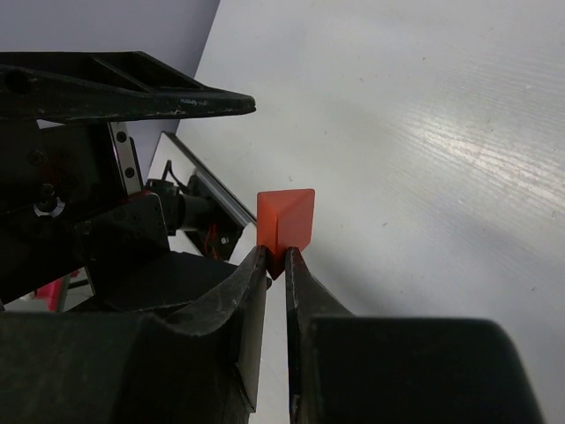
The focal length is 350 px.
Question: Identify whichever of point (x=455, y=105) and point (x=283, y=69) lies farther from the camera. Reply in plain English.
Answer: From the camera's viewpoint, the farther of point (x=455, y=105) and point (x=283, y=69) is point (x=283, y=69).

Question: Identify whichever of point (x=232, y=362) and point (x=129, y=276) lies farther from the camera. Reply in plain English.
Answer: From the camera's viewpoint, the farther of point (x=232, y=362) and point (x=129, y=276) is point (x=129, y=276).

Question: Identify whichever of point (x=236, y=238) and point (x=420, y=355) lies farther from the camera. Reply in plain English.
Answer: From the camera's viewpoint, the farther of point (x=236, y=238) and point (x=420, y=355) is point (x=236, y=238).

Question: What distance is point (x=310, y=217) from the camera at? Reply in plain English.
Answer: The distance between the lens and point (x=310, y=217) is 15.5 cm.

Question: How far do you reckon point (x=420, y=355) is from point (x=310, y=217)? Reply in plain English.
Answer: From point (x=420, y=355) to point (x=310, y=217) it is 12.4 cm.

